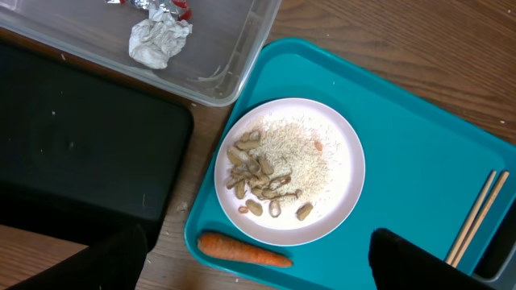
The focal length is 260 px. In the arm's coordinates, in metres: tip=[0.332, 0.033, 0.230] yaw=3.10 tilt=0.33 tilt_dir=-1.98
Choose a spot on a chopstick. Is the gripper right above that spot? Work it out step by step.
Chopstick: pixel (464, 229)
Going straight down, the gripper lands at: (235, 145)
Error right in the picture: about 0.334 m
Error up in the picture: about -0.128 m
Picture right, in the arm's axes = (cos(yaw), sin(yaw)) = (cos(3.10), sin(3.10)) = (-0.999, 0.042)
Picture up, in the arm's axes = (-sin(yaw), cos(yaw)) = (-0.042, -0.999)
Move = error right * picture right + error up * picture up = 0.334 * (-0.999, 0.042) + (-0.128) * (-0.042, -0.999) = (-0.328, 0.142) m
Target = tip + move = (0.332, 0.033) + (-0.328, 0.142) = (0.004, 0.175) m
Length of the move = sqrt((-0.328)^2 + 0.142^2) = 0.357 m
Lined up (within 0.02 m)? 0.357 >= 0.02, so no
